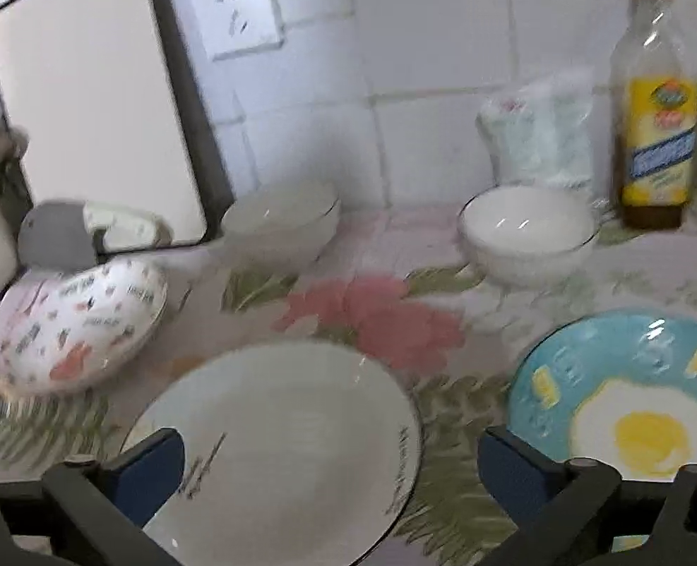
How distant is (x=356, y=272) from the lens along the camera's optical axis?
50.8cm

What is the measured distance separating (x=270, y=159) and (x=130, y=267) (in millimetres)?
200

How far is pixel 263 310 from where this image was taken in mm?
486

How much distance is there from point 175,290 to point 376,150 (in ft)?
0.87

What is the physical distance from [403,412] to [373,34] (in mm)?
364

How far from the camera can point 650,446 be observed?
0.30 m

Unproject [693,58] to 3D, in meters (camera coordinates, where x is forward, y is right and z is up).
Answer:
(0.419, 0.351, 0.234)

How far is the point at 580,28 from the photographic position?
1.432ft

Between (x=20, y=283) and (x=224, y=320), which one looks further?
(x=20, y=283)

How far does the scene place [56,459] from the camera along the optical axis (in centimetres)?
37.4

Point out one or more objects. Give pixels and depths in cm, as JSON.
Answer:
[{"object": "tiled wall", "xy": [408, 4], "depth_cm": 45.9}, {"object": "blue egg plate", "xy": [655, 392], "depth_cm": 32.8}]

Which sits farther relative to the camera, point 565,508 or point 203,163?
point 203,163

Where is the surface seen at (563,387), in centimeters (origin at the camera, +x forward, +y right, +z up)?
(33.6, 14.8, -7.0)

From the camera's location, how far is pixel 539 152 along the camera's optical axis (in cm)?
48.5

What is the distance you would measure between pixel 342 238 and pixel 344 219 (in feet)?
0.12

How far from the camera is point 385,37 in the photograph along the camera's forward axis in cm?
48.5

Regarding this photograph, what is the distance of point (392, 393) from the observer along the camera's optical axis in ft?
1.14

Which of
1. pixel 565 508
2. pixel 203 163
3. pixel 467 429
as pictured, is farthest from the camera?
pixel 203 163
